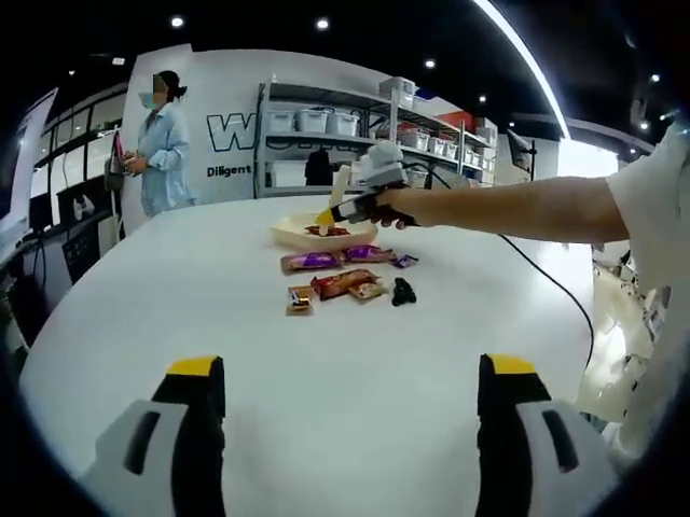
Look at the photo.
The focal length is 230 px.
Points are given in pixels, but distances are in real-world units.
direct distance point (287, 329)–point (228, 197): 9.3 feet
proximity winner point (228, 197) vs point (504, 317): Point (504, 317)
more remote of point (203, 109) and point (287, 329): Point (203, 109)
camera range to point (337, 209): 1.3 feet
